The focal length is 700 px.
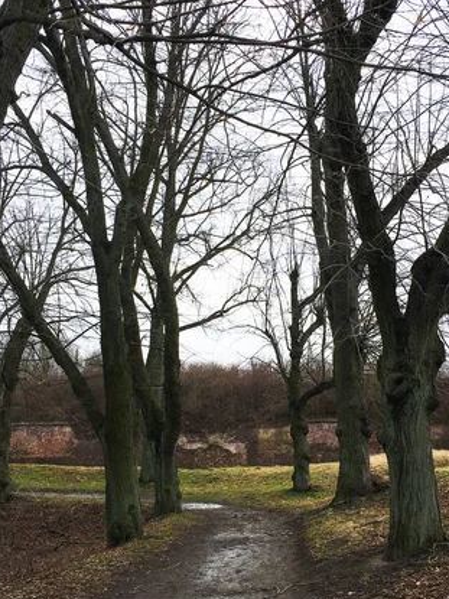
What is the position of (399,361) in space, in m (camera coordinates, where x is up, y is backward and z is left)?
(-0.65, -7.31, -1.83)

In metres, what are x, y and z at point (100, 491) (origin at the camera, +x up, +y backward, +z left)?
(-6.26, -22.97, 4.04)

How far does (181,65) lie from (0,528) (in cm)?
975

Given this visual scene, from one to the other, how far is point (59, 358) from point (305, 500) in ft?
25.4

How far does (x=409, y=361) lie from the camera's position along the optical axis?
285 inches

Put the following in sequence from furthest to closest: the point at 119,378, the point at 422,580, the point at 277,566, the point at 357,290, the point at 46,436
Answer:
the point at 46,436, the point at 357,290, the point at 119,378, the point at 277,566, the point at 422,580

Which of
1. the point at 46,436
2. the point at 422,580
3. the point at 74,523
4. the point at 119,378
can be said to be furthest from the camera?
the point at 46,436

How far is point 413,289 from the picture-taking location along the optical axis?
723 centimetres

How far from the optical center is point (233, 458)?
1209 inches

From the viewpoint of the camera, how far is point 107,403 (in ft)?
34.5

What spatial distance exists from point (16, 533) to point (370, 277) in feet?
38.0

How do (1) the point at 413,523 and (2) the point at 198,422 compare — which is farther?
(2) the point at 198,422

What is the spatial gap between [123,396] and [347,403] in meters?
4.75

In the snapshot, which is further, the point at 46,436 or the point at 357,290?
the point at 46,436

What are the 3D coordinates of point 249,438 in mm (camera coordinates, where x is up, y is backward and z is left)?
(-6386, -32324, -1133)

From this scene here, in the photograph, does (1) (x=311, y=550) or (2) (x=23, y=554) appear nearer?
(1) (x=311, y=550)

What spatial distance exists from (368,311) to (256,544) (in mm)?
4359

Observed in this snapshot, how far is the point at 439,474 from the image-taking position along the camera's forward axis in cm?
1284

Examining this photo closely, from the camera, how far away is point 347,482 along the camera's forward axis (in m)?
12.8

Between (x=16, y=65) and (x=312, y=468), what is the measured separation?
19.4 metres

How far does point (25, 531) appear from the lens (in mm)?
15799

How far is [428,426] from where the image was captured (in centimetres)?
726

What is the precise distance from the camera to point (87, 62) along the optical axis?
623cm
